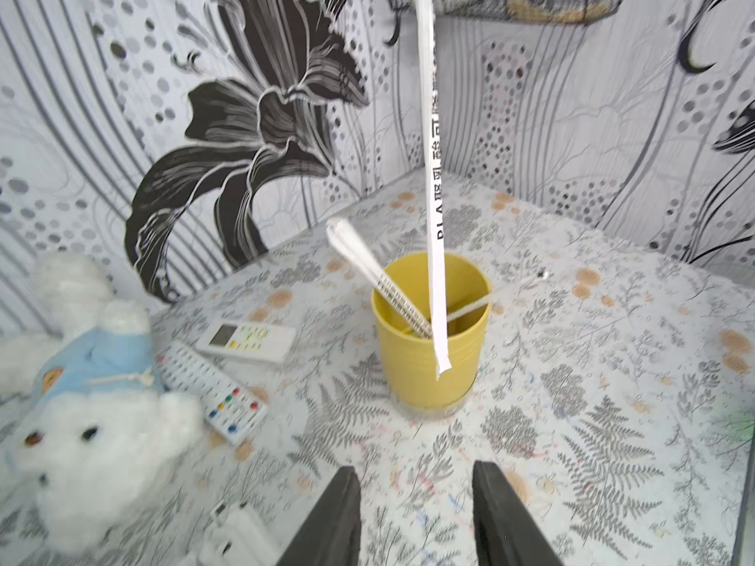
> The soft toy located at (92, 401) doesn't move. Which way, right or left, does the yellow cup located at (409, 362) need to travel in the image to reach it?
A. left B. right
A
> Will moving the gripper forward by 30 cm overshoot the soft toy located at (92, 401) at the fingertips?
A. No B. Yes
B
